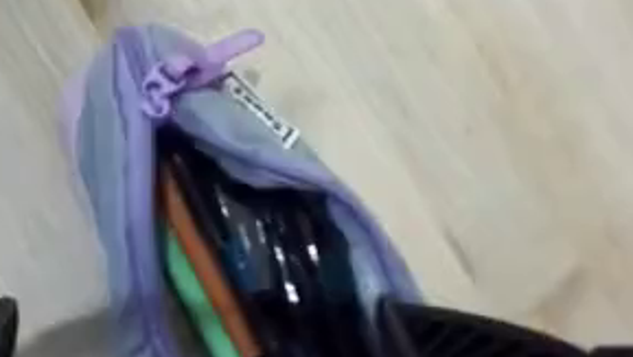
### Tell me how far it is between the gaping bag near (x=132, y=198) and the spot at (x=421, y=200). Give it in centimeters.
about 16.0 cm

### Is the camera more than 38 cm away from the gaping bag near (x=132, y=198)?
no

### Need depth of the spot at (x=108, y=31) from the camera. Give it in centimeters.
about 35.8 cm

### How far from the camera would you say the spot at (x=12, y=71) is? Give it in centimeters.
about 34.7 cm

### From this vantage point, how far off is the spot at (x=531, y=99)? Give it in centimeters.
about 39.3 cm

### At what distance from the camera does the spot at (x=329, y=180) appear? Give it in centimeters.
about 26.7 cm

### Guess how far the spot at (x=279, y=44) is from the lens. Give it in centimeters.
about 37.3 cm

